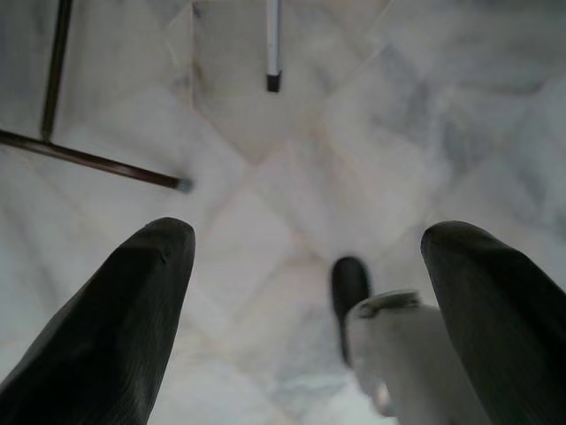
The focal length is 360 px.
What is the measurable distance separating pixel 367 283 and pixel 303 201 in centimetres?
17.9

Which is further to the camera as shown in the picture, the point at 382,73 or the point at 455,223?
the point at 382,73

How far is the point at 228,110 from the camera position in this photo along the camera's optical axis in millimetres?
652

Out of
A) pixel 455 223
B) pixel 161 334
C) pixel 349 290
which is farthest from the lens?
pixel 349 290

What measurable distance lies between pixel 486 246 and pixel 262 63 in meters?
0.64

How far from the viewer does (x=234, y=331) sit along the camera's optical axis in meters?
0.63

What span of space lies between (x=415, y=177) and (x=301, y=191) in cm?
20.3

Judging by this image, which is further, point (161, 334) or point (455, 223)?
point (455, 223)

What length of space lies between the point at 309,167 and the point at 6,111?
0.64m

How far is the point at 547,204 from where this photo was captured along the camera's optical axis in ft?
1.99

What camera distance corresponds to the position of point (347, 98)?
0.64 metres

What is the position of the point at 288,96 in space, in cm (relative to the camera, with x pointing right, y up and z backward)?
(0.5, 20.7, -64.6)

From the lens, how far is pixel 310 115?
64.3 centimetres

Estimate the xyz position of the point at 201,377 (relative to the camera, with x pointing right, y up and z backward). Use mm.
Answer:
(-152, -298, -632)

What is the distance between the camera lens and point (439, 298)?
9.4 cm

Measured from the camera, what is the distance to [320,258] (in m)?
0.63

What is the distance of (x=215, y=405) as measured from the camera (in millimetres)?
629

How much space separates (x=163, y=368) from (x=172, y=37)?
0.72 m

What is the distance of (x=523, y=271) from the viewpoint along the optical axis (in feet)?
0.23

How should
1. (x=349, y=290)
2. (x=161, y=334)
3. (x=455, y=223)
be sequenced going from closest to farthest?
(x=161, y=334)
(x=455, y=223)
(x=349, y=290)

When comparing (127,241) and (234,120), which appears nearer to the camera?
(127,241)

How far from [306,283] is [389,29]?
484 mm

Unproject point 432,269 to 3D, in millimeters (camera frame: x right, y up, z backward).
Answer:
(41, -16, -99)
